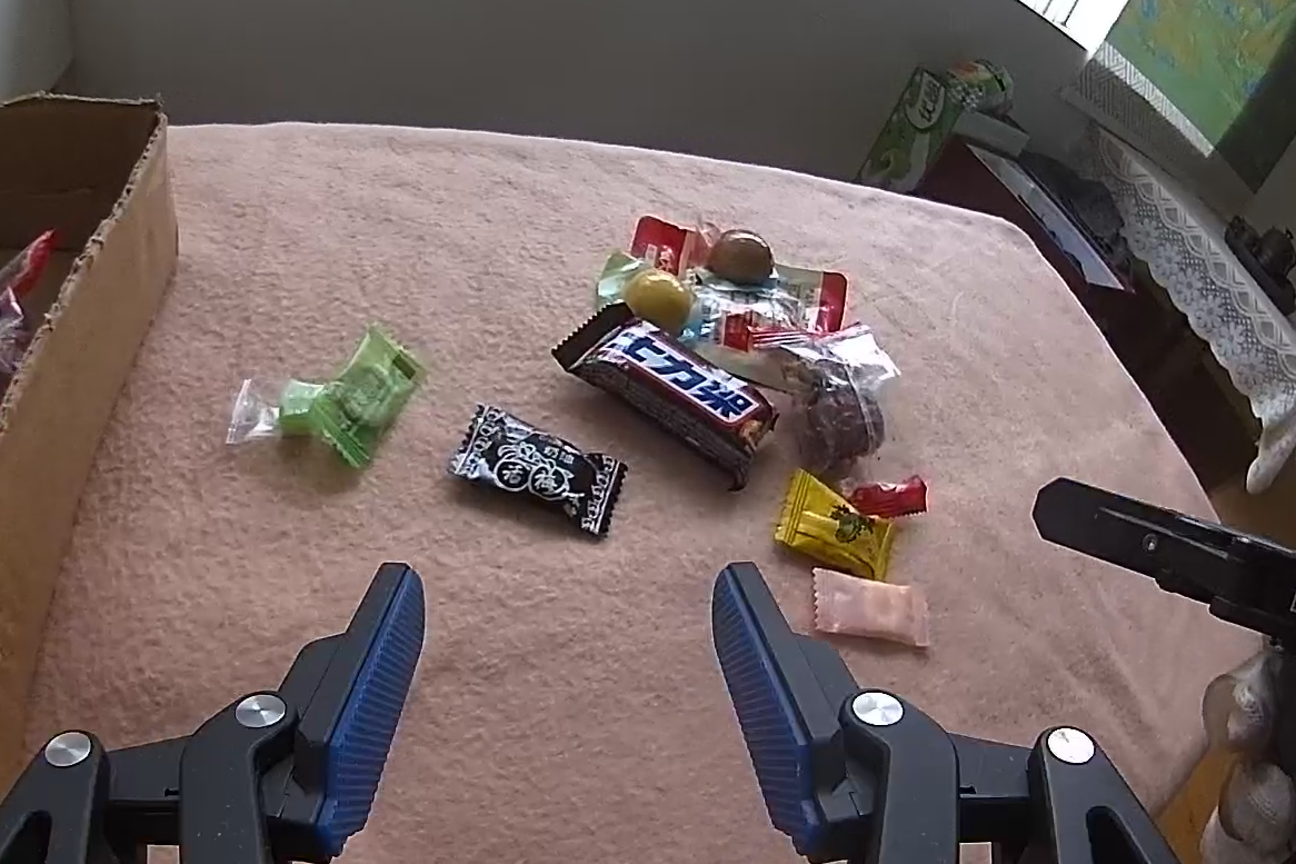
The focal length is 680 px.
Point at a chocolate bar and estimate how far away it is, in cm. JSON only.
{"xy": [671, 391], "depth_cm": 22.6}
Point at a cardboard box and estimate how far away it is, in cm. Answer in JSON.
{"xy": [60, 375], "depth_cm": 13.0}
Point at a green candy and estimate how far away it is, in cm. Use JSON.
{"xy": [349, 403], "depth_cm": 19.6}
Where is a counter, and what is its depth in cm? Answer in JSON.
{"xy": [582, 775], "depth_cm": 15.2}
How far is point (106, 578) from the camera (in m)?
0.147
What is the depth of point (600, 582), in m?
0.190
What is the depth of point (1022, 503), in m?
0.262
